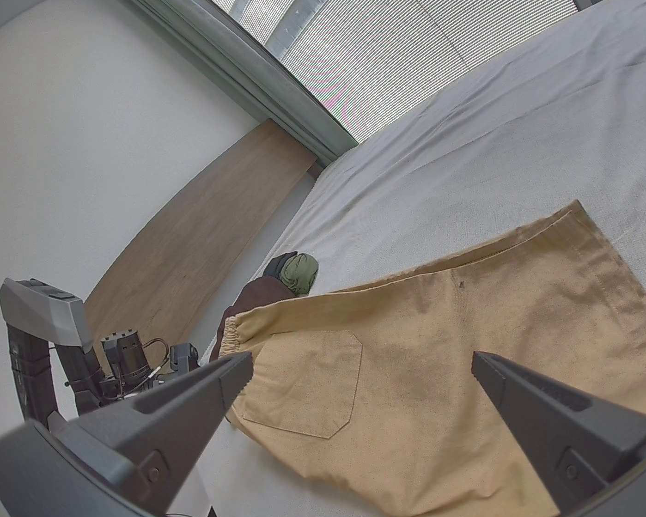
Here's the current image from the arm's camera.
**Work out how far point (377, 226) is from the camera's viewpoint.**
0.466 m

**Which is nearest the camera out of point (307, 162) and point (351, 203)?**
point (351, 203)

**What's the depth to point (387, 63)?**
0.892 m

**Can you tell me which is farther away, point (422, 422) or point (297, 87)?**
point (297, 87)

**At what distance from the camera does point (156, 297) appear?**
0.837 m

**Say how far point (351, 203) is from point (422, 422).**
0.571 m

